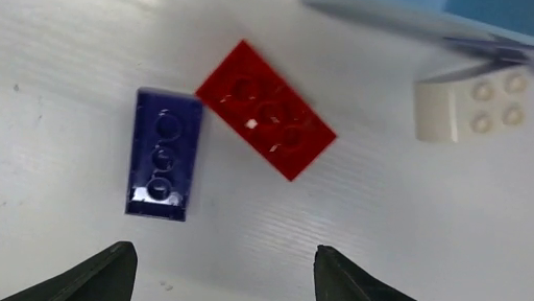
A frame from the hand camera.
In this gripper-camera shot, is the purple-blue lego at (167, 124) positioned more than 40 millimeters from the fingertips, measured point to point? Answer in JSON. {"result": true}
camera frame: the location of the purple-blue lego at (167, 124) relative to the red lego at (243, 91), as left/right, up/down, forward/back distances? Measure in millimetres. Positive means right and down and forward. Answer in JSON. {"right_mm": -36, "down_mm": 12, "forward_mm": 13}
